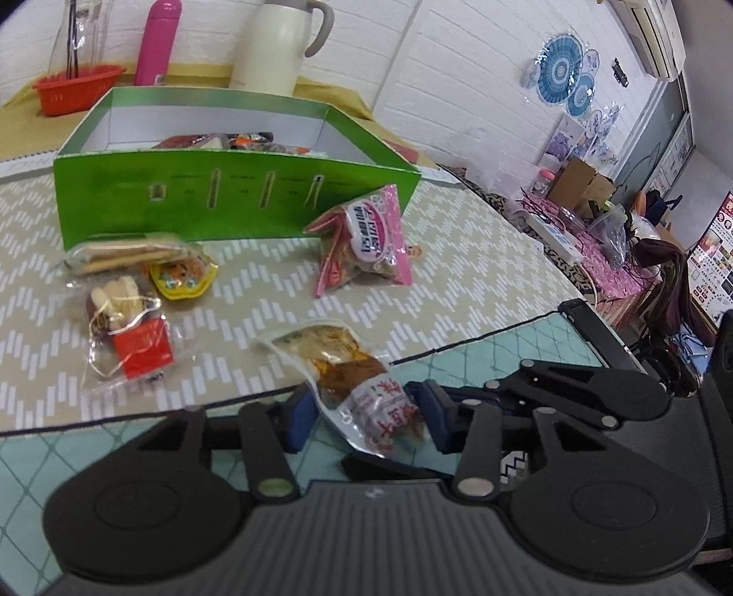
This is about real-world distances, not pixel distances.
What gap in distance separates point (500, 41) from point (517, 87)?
0.20 metres

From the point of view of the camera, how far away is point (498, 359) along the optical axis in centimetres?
24.5

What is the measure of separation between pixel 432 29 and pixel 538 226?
0.60 metres

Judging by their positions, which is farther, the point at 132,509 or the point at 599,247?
the point at 599,247

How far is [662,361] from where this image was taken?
3.691 ft

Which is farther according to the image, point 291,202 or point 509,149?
point 509,149

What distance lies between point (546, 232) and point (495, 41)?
0.60m

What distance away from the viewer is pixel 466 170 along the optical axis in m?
1.01

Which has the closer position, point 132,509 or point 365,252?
point 132,509

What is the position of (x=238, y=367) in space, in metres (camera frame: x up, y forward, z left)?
(-0.032, 0.161, 0.071)

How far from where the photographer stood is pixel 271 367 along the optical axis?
17.0cm

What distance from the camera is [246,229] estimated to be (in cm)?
23.0

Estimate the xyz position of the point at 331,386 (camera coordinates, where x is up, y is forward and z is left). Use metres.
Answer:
(-0.038, 0.156, 0.022)

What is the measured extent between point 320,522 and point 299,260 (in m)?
0.21

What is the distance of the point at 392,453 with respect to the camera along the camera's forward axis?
15.0cm

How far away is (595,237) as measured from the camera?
1151 millimetres

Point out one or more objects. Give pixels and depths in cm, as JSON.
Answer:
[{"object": "sauce-snack pouch", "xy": [347, 376], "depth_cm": 15.8}, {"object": "pink seed bag", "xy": [366, 242], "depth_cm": 22.2}, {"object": "green box", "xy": [237, 201], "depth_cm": 20.9}, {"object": "worktop", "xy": [458, 284], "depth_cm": 30.0}]

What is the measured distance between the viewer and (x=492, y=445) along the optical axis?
2.98 inches
